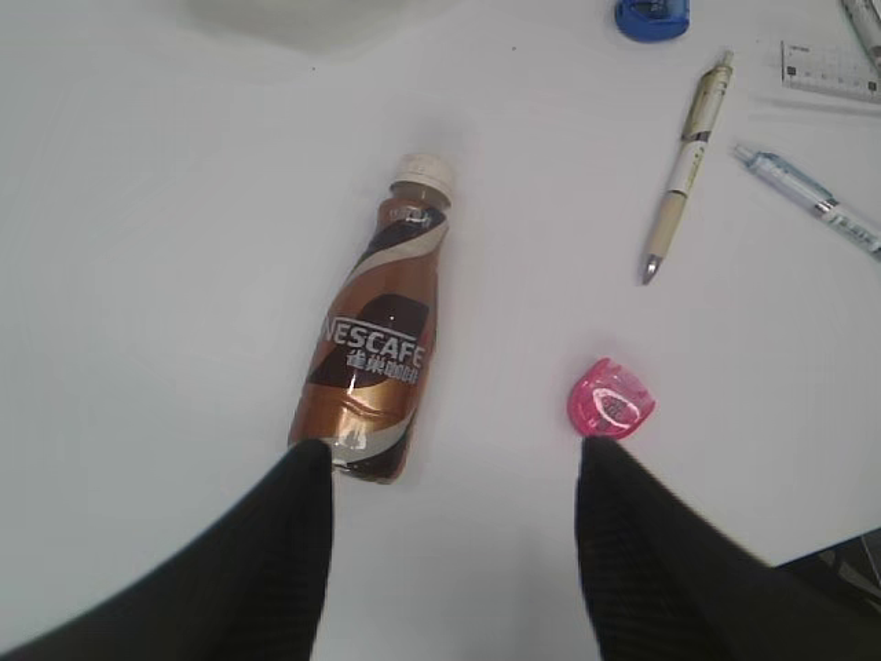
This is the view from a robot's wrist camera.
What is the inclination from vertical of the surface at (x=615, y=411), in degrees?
84
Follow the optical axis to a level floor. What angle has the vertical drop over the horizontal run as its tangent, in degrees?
81
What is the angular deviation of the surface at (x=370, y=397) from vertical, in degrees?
79
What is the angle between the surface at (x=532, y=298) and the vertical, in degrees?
90
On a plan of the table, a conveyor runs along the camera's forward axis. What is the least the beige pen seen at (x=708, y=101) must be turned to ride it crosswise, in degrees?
68
